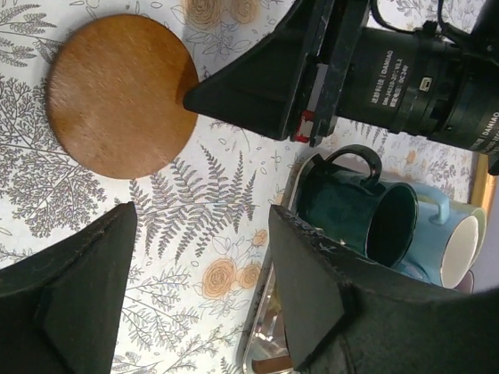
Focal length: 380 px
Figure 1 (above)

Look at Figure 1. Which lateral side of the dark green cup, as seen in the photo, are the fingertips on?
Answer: left
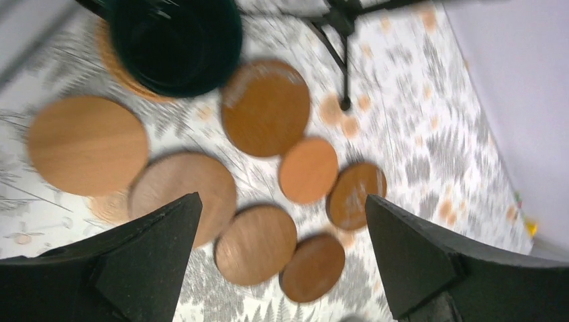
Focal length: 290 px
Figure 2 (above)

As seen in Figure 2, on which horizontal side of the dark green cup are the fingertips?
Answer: right
